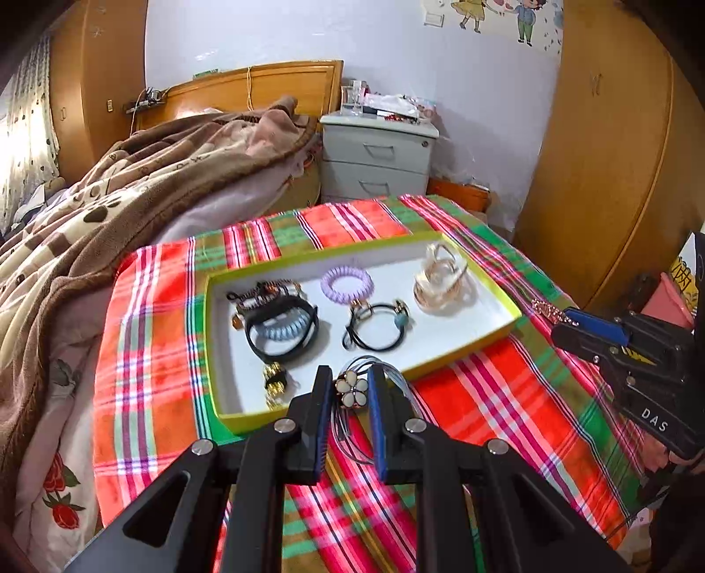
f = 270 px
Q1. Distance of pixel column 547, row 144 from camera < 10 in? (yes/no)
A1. No

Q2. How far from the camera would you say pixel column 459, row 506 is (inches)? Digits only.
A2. 1.8

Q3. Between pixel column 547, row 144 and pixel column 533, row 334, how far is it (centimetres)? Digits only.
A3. 129.9

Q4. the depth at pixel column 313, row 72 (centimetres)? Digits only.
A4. 91.4

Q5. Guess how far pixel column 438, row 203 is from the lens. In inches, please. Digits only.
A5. 18.1

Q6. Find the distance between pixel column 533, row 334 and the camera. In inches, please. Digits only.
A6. 10.0

